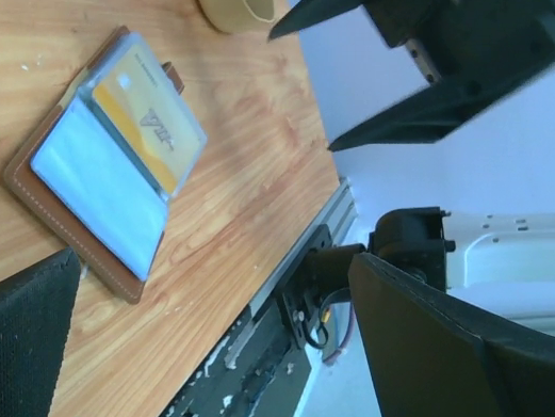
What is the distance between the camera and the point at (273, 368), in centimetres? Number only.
41.4
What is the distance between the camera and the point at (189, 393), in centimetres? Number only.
29.8
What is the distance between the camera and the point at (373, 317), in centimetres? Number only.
13.2
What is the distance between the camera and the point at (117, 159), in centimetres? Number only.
25.6
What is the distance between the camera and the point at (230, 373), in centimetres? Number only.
35.0
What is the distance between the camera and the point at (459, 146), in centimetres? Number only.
75.0
